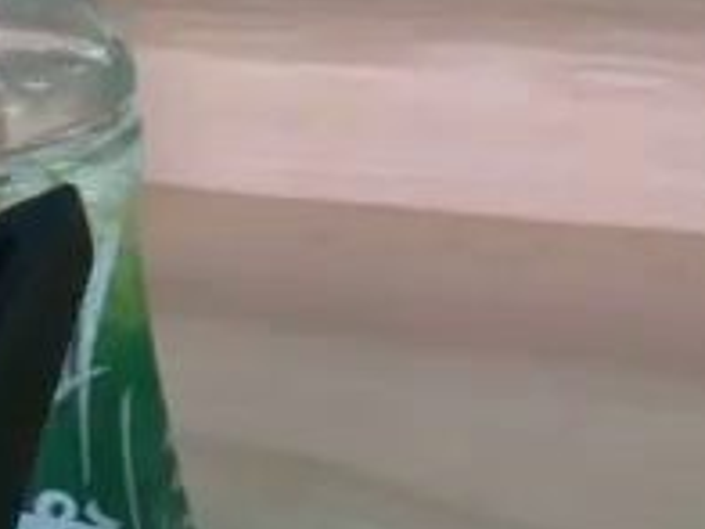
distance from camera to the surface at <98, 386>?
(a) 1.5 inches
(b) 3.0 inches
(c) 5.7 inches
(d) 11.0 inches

d

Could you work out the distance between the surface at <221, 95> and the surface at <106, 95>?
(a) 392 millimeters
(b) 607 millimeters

a

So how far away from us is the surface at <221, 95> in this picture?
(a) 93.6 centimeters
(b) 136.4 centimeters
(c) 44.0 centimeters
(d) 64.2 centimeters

d

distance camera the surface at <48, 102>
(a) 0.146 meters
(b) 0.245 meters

b

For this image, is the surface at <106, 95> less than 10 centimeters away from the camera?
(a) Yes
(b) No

b

